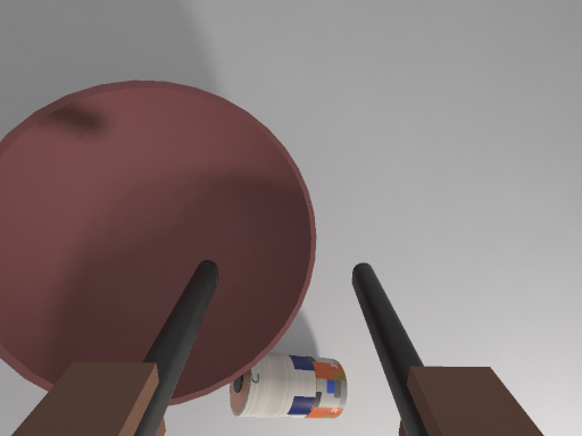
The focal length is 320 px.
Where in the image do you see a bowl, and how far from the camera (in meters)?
(142, 229), 0.165 meters

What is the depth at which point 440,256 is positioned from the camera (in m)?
0.26

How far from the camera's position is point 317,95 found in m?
0.21

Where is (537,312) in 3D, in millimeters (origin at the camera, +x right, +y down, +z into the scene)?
(237, 92, 309)

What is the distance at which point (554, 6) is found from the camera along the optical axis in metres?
0.30

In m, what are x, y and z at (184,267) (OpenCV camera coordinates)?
(-0.058, 0.027, 0.174)

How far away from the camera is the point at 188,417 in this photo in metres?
0.18

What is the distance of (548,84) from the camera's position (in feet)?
0.99

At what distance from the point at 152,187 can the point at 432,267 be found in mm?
209

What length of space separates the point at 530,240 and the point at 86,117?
0.36 metres

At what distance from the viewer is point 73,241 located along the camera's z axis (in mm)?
150

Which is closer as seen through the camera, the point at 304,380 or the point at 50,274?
the point at 50,274

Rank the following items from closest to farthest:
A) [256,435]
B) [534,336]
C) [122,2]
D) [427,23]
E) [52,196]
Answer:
[52,196], [122,2], [256,435], [427,23], [534,336]

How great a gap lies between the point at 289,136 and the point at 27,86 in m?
0.13

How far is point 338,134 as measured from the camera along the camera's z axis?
213 mm

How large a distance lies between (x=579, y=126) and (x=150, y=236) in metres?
0.41

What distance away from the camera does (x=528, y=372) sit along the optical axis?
307 mm

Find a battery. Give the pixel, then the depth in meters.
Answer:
[290, 388], 0.171 meters
